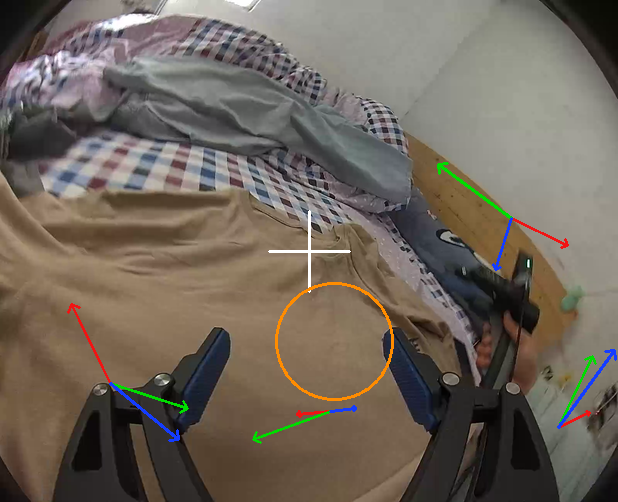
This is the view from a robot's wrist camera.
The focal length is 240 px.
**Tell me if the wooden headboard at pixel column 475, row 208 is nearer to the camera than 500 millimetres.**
nope

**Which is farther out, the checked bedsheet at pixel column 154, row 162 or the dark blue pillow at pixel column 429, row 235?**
The dark blue pillow sits farther back.

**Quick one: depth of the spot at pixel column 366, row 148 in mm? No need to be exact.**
692 millimetres.

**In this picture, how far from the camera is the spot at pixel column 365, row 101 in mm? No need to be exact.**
773 millimetres, roughly.

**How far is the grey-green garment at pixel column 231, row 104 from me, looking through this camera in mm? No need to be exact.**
I'd estimate 455 millimetres.

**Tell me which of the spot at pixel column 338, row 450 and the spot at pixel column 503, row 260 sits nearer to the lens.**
That's the spot at pixel column 338, row 450.

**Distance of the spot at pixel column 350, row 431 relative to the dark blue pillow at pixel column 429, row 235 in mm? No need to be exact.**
Straight line: 790 millimetres.

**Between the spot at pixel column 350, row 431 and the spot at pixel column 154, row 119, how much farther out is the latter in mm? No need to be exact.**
My estimate is 159 millimetres.

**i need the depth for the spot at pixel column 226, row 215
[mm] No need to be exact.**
276 millimetres.

